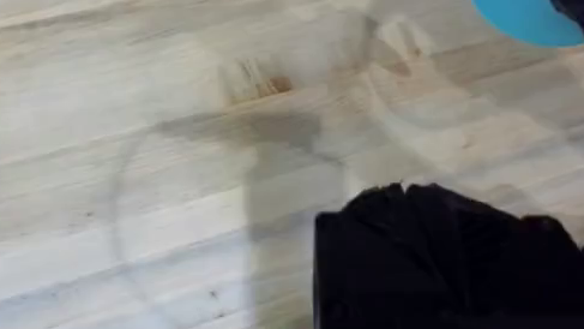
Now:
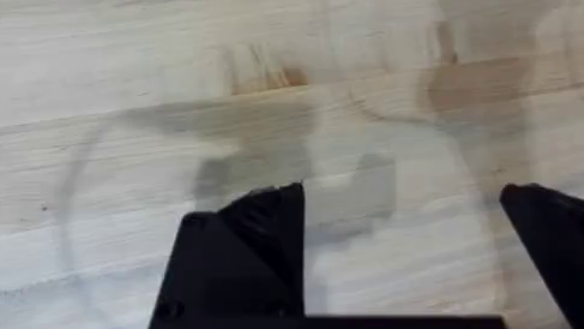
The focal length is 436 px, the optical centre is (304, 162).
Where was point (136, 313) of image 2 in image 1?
[171, 294]
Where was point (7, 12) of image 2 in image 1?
[44, 60]
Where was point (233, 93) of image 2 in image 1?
[231, 103]
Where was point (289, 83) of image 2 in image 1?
[277, 90]
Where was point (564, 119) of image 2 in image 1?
[522, 94]
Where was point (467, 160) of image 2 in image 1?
[438, 138]
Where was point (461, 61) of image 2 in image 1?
[423, 54]
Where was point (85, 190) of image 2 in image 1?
[119, 196]
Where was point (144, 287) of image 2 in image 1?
[175, 271]
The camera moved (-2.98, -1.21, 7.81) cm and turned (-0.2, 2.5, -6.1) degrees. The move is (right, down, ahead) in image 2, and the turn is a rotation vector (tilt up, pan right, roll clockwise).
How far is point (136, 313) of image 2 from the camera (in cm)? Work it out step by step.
Match in image 1: (171, 294)
Lens distortion: small
With the camera's turn undone = (171, 294) rotated by (0.2, -2.5, 6.1) degrees = (137, 278)
Shift in y = 278 - 313 = -35 px
Pixels from centre = 278 - 162 = 116 px
Depth = (focal length × move down - pixels from centre × move ahead) / shift = (436 × (-1.21) - 116 × 7.81) / (-35) = (-527.56 - 905.96) / (-35) = -1433.52 / (-35) = 41.0 cm
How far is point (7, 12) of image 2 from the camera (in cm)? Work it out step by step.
Match in image 1: (44, 60)
Lens distortion: small
With the camera's turn undone = (44, 60) rotated by (0.2, -2.5, 6.1) degrees = (30, 27)
Shift in x = 30 - 7 = 23 px
Pixels from centre = 30 - 304 = -274 px
Depth = (focal length × move right - pixels from centre × move ahead) / shift = (436 × (-2.98) - (-274) × 7.81) / 23 = (-1299.28 - (-2139.94)) / 23 = 840.66 / 23 = 36.6 cm
